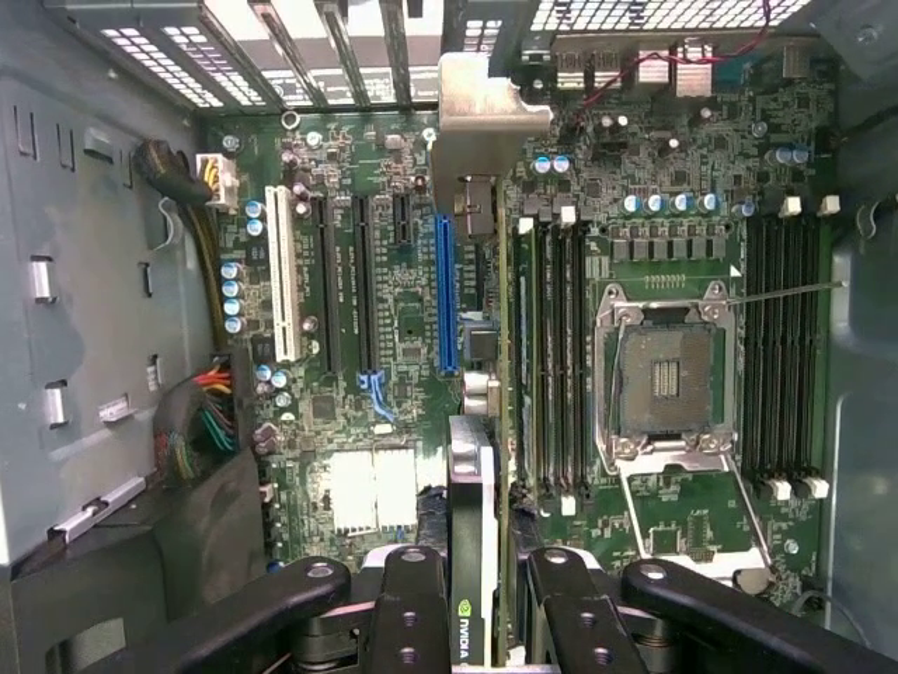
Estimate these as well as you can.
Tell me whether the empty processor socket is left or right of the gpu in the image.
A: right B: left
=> A
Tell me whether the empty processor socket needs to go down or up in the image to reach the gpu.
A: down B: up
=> A
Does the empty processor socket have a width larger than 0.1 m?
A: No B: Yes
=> A
